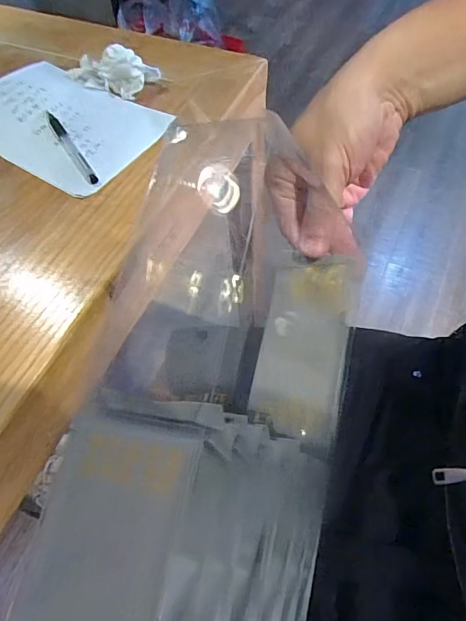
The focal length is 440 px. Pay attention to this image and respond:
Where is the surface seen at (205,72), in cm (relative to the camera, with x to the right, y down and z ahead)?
(-3.4, -29.4, 54.2)

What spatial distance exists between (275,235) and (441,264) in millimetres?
1128

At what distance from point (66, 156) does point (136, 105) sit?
110 millimetres

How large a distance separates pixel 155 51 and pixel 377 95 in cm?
41.0

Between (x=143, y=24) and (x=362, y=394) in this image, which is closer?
(x=362, y=394)

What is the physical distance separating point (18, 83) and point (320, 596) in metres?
0.596

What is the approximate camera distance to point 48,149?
47.6 cm

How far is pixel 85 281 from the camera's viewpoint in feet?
1.249

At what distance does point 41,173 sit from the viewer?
458mm

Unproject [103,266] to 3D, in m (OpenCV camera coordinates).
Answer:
(-0.114, -0.039, 0.389)

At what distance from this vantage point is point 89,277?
38.3 centimetres

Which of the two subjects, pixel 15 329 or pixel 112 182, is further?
pixel 112 182

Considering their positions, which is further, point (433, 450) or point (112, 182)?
point (112, 182)

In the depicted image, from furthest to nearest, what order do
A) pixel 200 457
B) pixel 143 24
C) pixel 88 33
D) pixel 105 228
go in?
pixel 143 24 → pixel 88 33 → pixel 105 228 → pixel 200 457

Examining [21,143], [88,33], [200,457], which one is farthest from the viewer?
[88,33]

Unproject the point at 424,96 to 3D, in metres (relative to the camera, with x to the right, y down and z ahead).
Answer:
(0.132, -0.148, 0.303)

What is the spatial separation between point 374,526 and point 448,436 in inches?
3.97

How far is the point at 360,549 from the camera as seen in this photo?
1.055 feet

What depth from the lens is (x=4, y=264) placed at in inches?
15.36

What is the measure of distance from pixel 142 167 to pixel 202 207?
0.247 feet

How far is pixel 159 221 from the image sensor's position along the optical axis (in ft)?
1.373

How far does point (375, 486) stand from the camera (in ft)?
1.164

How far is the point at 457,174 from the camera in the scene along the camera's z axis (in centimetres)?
144.9
